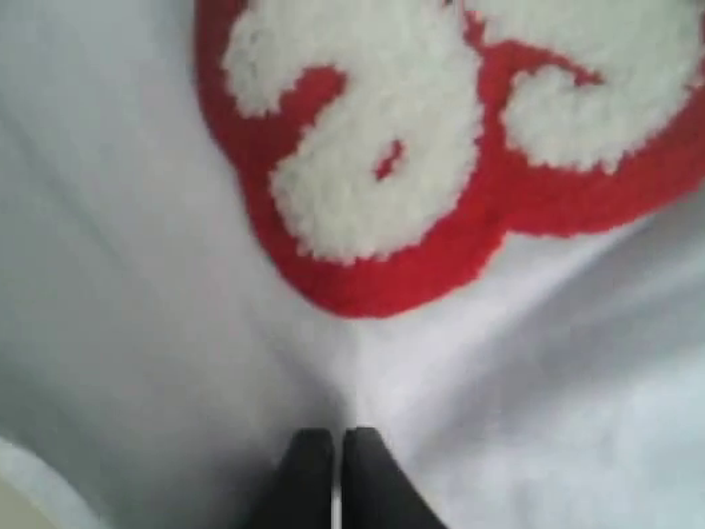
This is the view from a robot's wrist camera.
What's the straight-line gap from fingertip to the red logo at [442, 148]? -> Approximately 6.1 cm.
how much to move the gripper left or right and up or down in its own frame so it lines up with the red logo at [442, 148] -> Right 1.6 cm and up 5.9 cm.
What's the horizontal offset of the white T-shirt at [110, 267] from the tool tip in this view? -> Left 3.9 cm.
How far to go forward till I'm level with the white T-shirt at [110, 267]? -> Approximately 0.7 cm.
